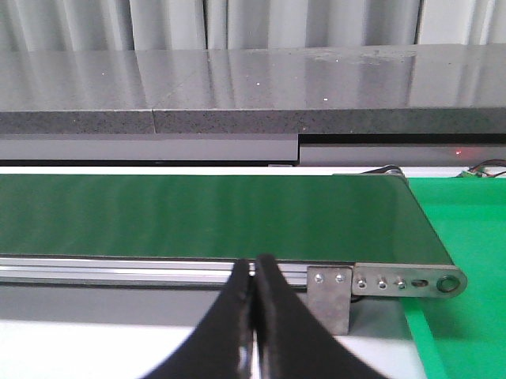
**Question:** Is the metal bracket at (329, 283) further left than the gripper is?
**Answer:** No.

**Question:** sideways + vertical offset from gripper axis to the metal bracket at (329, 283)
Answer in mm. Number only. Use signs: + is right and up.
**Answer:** [56, -108]

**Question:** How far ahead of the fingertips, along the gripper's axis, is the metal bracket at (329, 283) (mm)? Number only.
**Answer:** 154

